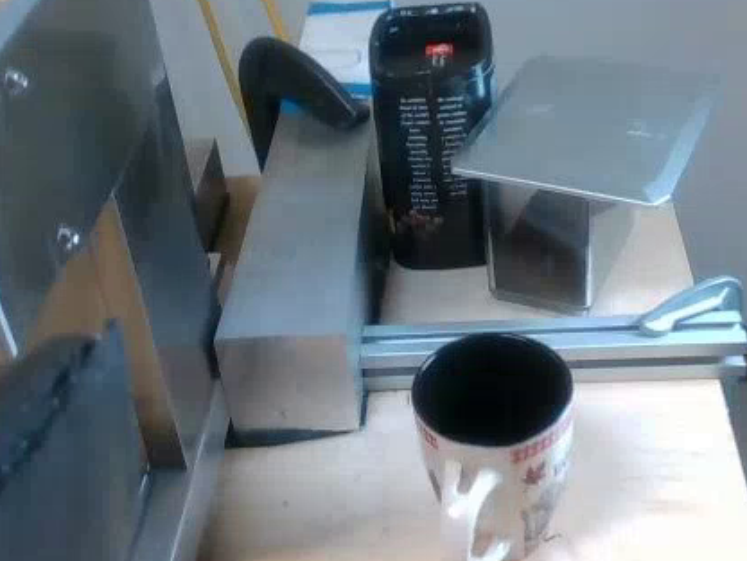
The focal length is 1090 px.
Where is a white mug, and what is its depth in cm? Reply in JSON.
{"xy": [492, 452], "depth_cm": 51.2}
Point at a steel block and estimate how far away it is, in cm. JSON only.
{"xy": [295, 254], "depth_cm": 68.1}
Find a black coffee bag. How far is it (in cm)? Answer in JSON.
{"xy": [435, 137], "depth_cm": 72.0}
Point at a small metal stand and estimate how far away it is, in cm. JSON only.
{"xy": [582, 146], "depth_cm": 66.5}
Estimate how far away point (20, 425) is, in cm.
8.1
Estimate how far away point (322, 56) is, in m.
0.892
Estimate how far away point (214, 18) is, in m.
1.248
